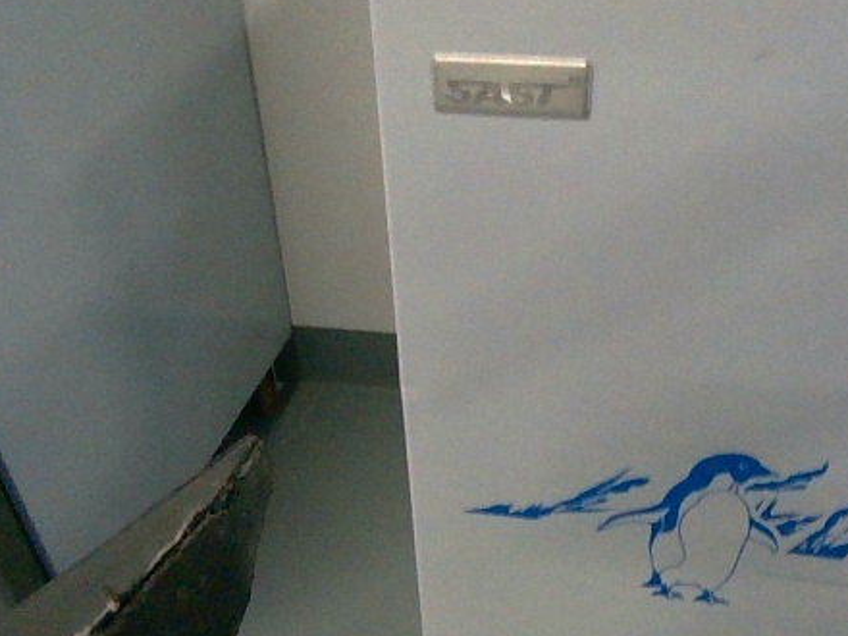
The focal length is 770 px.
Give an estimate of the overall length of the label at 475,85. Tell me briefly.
Approximately 6.9 centimetres.
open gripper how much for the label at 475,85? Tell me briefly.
Probably around 2.5 centimetres.
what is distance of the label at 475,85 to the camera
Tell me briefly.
Around 34.5 centimetres.
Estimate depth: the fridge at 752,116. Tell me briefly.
33.0 centimetres.
